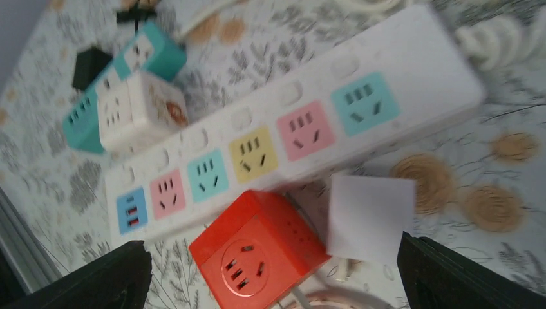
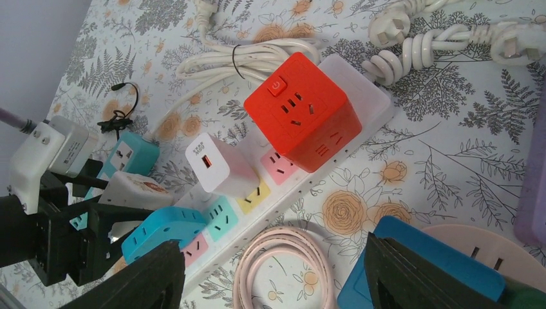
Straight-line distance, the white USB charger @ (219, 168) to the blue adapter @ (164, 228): 70 millimetres.
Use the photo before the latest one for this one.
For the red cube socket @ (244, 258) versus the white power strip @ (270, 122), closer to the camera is the red cube socket.
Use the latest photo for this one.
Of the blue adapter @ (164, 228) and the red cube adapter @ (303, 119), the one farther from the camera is the blue adapter.
